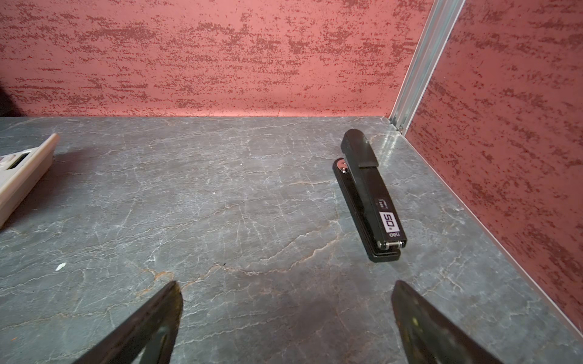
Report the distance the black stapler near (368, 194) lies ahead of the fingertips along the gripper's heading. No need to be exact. 5 in
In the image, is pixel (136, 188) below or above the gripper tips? above
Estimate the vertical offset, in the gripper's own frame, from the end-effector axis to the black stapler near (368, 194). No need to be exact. down: 1 in
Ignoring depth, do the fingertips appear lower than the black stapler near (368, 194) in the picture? yes
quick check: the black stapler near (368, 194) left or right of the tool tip right
